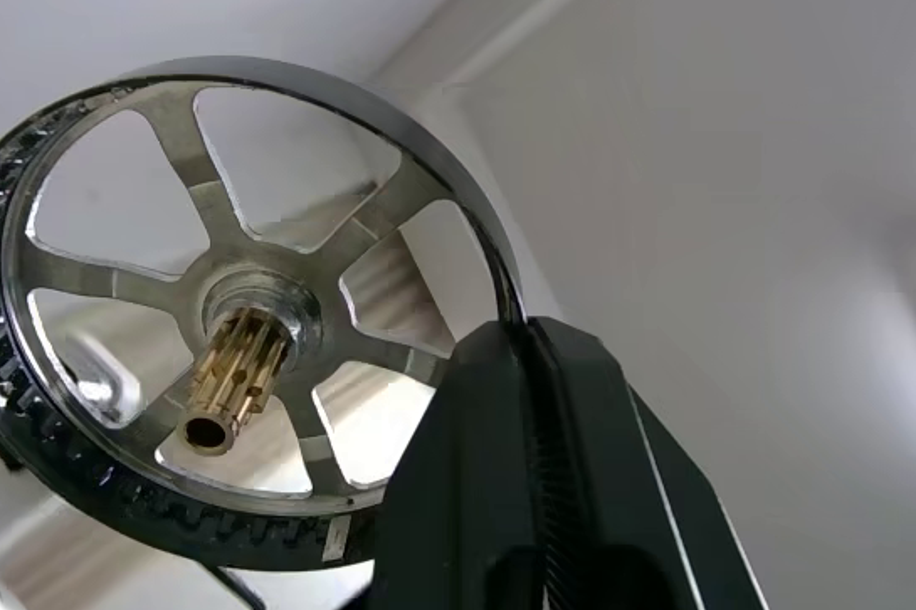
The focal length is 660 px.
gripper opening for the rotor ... 12 mm
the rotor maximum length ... 25 mm
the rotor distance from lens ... 111 mm
